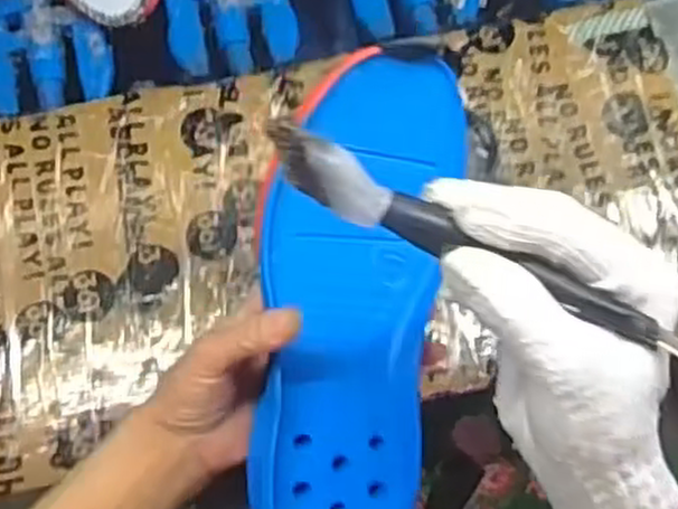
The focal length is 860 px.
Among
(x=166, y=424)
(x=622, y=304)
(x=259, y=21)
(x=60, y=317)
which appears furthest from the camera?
(x=259, y=21)

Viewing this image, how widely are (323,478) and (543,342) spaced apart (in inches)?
6.75

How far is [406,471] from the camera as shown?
44.1 centimetres

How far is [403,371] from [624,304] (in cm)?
14.5

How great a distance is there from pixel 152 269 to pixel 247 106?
127 millimetres

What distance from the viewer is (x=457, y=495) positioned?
68.8cm

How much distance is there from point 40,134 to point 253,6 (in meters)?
0.18

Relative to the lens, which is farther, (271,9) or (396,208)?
(271,9)

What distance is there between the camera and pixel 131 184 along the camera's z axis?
1.894 ft

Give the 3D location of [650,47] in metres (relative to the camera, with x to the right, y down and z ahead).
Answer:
(0.218, -0.145, 0.601)

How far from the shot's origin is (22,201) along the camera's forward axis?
574 millimetres

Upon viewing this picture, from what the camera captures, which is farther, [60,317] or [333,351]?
[60,317]

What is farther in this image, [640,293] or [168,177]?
[168,177]

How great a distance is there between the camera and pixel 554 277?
322 millimetres

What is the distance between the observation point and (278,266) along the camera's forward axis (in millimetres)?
433

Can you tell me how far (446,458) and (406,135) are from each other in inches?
13.51

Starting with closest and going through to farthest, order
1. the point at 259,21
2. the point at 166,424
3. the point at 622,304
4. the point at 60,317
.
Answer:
the point at 622,304 < the point at 166,424 < the point at 60,317 < the point at 259,21

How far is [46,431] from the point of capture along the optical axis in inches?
21.14

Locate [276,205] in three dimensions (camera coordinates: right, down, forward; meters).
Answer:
(-0.031, -0.024, 0.431)

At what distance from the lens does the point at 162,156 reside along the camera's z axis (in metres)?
0.58

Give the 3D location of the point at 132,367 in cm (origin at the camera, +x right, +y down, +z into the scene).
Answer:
(-13.2, 7.2, 55.0)

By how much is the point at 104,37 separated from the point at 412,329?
355 millimetres

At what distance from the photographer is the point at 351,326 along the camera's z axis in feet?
1.45
